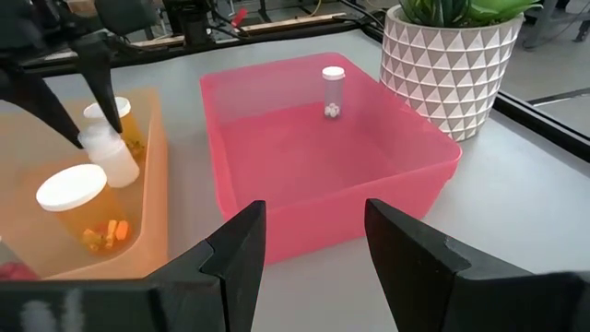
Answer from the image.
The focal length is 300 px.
To line up with the bottle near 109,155, does the gripper go right or left?
(A) right (B) left
(B) left
Would you say the claw sits to the left of the white cap near 75,185?
(A) No (B) Yes
(A) No
To be at the pink tray near 308,161, must the white cap near 75,185 go farther from the camera or closer to it?
(A) closer (B) farther
(B) farther
The pink tray near 308,161 is where the white cap near 75,185 has to end up. Which way does it move, left or right?
(A) right (B) left
(A) right
